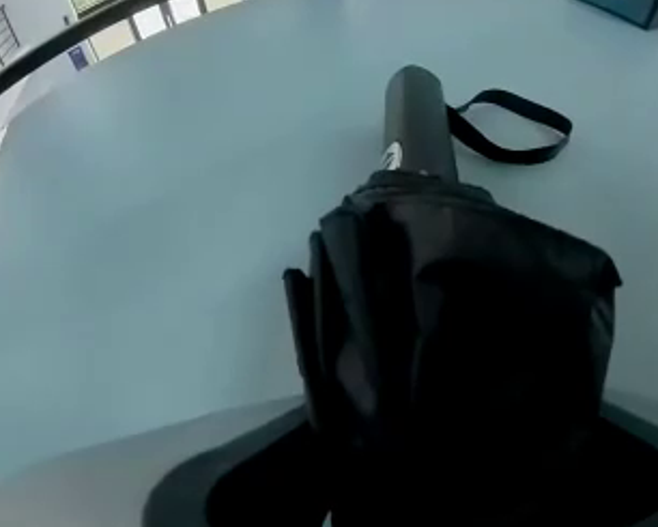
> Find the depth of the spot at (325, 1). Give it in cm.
roughly 35.3 cm
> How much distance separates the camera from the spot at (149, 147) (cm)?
roughly 22.1 cm
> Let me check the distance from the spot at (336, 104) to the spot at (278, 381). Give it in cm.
roughly 17.4 cm
